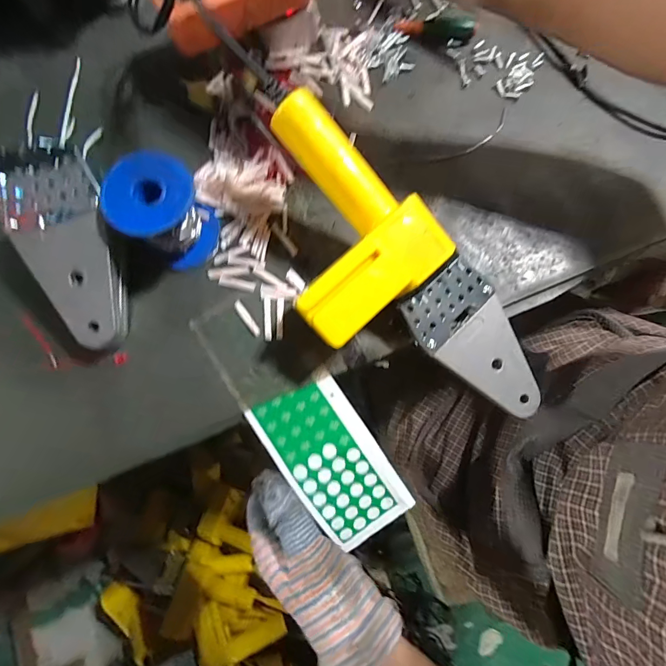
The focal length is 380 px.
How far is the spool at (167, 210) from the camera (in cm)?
28.7
